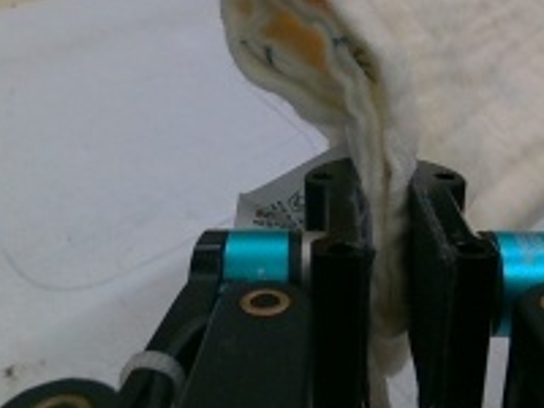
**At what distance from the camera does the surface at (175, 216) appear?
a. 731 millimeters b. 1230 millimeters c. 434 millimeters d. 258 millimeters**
d

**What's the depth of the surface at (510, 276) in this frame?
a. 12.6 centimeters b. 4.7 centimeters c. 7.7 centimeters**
c

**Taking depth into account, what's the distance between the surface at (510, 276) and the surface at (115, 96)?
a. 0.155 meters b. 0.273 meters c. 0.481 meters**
b

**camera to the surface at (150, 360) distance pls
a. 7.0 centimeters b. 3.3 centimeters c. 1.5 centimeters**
a

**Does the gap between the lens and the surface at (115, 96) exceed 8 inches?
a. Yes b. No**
a

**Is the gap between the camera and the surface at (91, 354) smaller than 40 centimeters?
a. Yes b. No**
a

